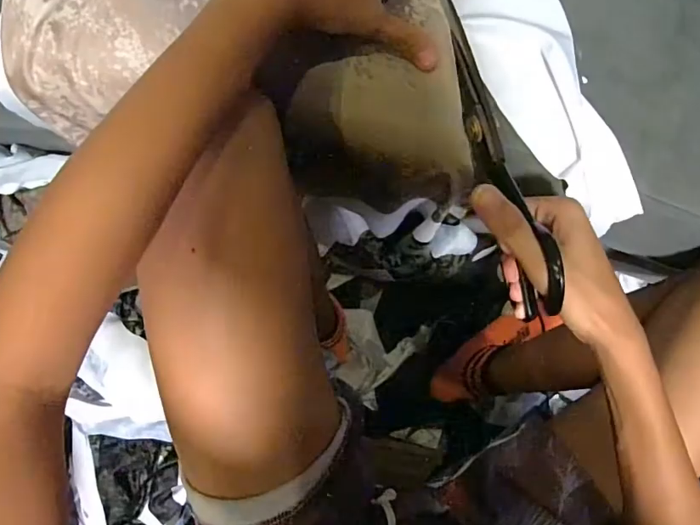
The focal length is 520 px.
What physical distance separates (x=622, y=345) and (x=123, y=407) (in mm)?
571

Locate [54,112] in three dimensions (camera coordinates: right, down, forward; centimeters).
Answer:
(-23.6, -12.6, 35.9)

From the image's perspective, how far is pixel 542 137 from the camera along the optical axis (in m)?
0.348

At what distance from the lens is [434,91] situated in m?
0.339

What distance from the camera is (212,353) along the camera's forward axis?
0.963ft

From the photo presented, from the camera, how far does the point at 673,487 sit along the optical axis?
26.0 cm

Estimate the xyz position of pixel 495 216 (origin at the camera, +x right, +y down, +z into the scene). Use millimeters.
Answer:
(82, -27, 286)

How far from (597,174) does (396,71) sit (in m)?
0.165

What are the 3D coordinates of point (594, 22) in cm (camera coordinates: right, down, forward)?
(19.1, -19.6, 35.3)

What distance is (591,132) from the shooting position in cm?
34.4

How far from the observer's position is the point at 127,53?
32.9cm

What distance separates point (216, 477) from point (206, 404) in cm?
5.4

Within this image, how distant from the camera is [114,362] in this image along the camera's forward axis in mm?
586

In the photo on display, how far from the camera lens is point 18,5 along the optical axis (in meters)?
0.313

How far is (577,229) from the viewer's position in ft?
0.966
